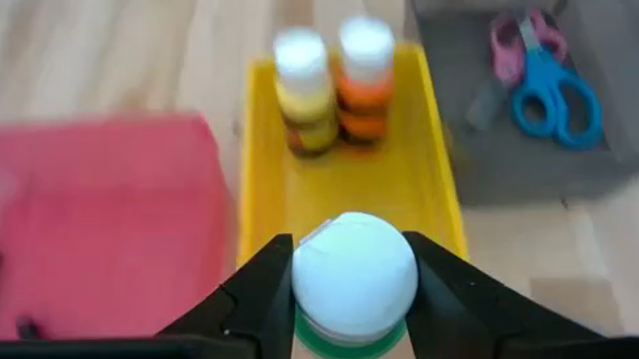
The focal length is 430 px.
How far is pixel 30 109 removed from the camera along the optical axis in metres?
0.346

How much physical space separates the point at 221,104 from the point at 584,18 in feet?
0.932

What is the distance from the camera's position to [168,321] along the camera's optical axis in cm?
26.1

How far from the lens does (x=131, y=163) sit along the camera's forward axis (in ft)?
0.940

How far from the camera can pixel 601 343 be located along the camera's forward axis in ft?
0.138

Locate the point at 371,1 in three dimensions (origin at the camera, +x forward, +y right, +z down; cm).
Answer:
(37.6, 4.6, -15.7)

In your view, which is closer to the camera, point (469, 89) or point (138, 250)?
point (138, 250)

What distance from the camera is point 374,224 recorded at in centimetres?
9.3

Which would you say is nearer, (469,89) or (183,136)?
(183,136)

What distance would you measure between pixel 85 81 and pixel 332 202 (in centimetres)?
23.9

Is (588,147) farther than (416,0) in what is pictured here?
No

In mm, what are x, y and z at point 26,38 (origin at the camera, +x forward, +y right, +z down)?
(385, -271, -131)

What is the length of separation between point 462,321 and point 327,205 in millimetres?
219

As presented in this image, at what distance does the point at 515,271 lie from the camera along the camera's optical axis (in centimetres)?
26.2

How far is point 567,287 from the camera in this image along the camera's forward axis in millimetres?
255

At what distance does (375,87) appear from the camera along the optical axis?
0.233 meters

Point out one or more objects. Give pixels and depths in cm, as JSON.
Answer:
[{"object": "orange bottle", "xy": [364, 75], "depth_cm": 22.4}, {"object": "yellow bottle", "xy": [305, 89], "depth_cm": 22.6}]

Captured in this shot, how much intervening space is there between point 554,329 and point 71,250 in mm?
304
